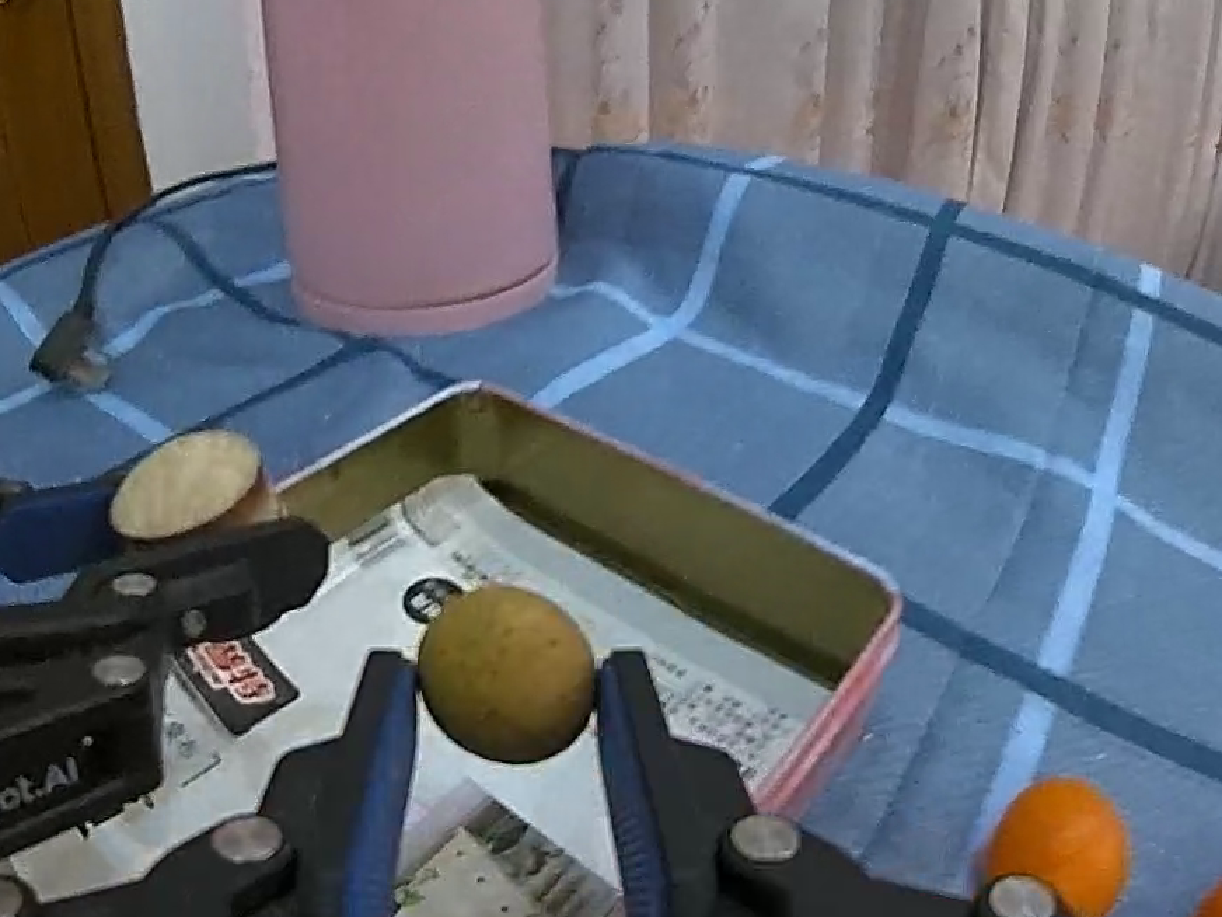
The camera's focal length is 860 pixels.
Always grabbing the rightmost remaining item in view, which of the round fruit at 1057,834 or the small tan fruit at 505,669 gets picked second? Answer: the small tan fruit
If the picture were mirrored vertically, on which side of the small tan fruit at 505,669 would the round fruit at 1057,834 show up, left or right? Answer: right
